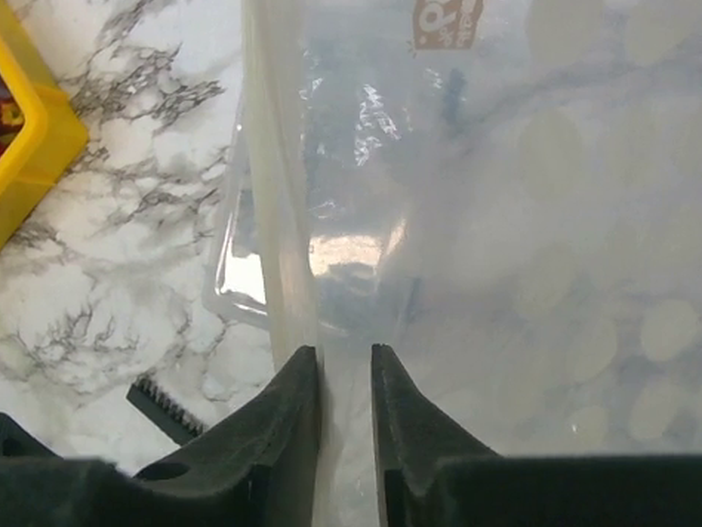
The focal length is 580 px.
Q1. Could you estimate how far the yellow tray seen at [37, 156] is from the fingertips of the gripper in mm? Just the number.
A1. 412

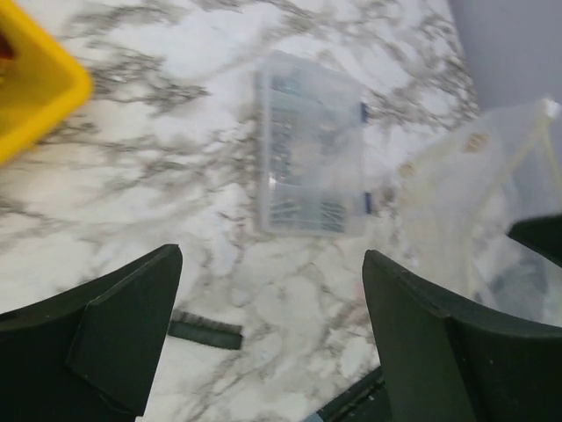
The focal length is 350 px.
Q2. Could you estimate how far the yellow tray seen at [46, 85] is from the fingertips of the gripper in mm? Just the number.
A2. 261

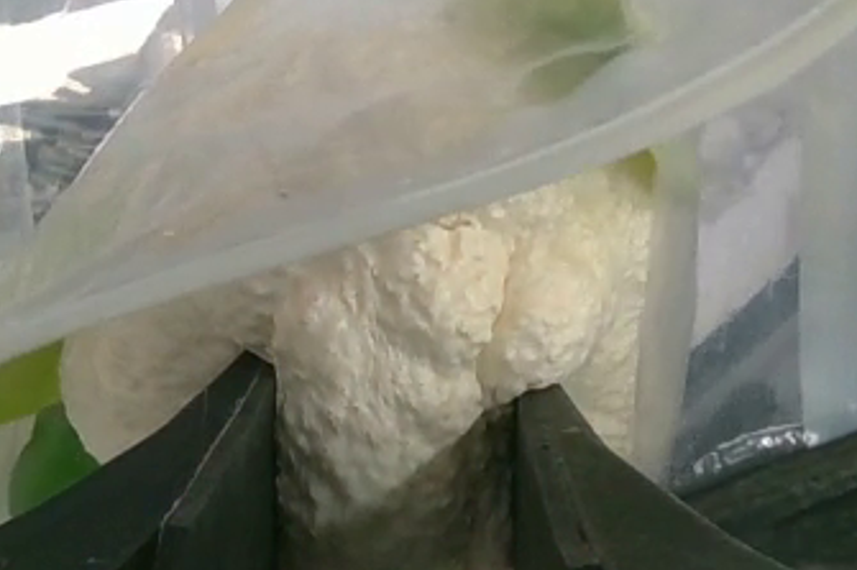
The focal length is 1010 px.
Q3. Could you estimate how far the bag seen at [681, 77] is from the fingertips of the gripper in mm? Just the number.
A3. 64

